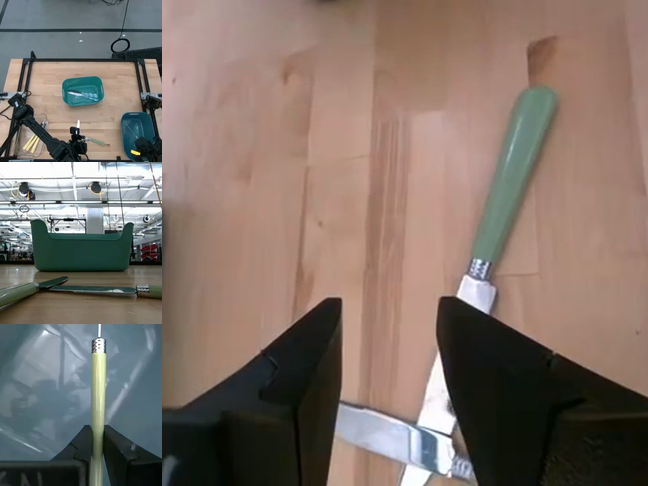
**To line the hand up with the knife at (504, 190), how far left or right, and how far up or down? [mm] No need to be exact.**
Correction is 71 mm right and 6 mm up.

**From the fingertips, how far forward (along the gripper axis) is the knife at (504, 190)? [mm] No need to be exact.**
Approximately 129 mm.

